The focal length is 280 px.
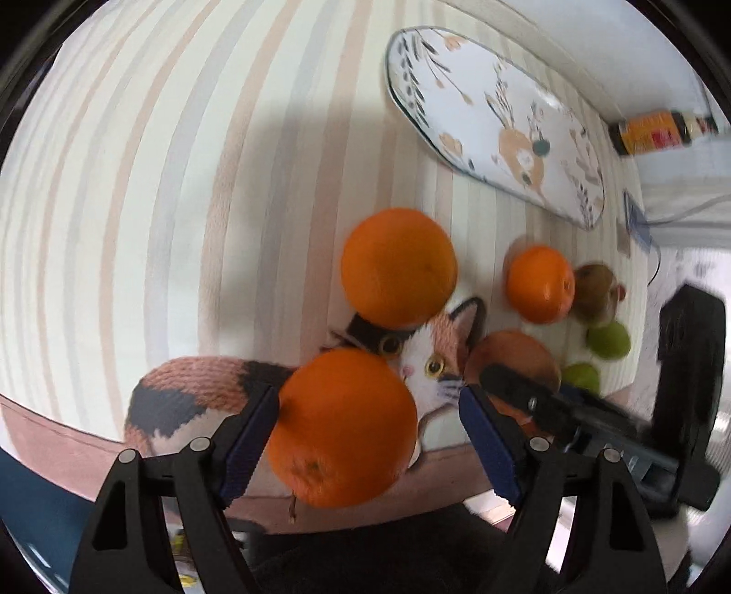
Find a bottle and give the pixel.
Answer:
(658, 130)

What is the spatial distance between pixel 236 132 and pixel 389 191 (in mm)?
106

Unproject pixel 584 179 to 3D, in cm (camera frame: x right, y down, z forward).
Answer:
(24.2, -14.6, 21.8)

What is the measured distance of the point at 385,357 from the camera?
17.8 cm

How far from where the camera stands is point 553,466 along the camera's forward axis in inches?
2.21

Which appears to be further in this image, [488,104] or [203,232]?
[488,104]

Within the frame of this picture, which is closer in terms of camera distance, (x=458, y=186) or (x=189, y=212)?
(x=189, y=212)

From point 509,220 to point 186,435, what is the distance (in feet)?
0.933

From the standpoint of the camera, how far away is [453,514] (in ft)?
0.702

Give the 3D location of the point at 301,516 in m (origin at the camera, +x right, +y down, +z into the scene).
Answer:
(-0.052, 0.160, 0.171)

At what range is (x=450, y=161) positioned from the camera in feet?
0.551

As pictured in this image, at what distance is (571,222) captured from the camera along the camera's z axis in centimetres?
21.4

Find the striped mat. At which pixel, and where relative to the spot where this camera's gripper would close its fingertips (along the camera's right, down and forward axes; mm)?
(183, 183), offset (-109, -110, -3)

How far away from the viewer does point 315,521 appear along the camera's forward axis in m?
0.175

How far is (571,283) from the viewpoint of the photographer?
0.169 m

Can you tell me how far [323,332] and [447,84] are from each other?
0.696ft

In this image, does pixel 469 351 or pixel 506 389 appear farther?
pixel 469 351

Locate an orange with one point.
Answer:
(343, 430)

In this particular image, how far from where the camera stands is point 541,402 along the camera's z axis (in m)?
0.115

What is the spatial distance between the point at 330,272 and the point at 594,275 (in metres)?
0.233
